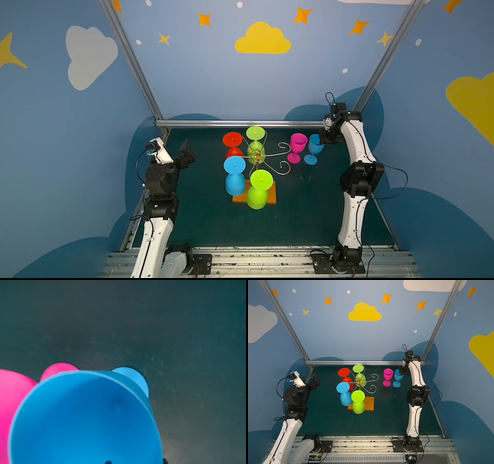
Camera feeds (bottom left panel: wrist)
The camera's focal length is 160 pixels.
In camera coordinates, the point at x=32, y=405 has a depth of 9.0 cm.
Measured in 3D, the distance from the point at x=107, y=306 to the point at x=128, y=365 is 8.5 cm.
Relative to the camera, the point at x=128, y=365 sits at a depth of 24.0 cm.
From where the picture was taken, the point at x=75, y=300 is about 23.9 cm away.
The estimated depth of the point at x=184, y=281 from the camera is 21.9 cm.
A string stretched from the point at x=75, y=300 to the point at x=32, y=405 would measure 18.9 cm.
